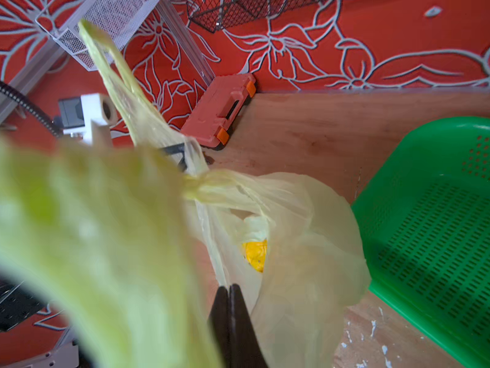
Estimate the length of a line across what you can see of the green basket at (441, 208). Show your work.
Real size: about 27.5 cm
Edge pixels: (441, 120), (441, 346)
Size in the image = 346 - 120 = 226 px
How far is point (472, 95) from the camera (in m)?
0.384
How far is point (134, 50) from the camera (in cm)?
61.6
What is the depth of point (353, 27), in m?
0.435
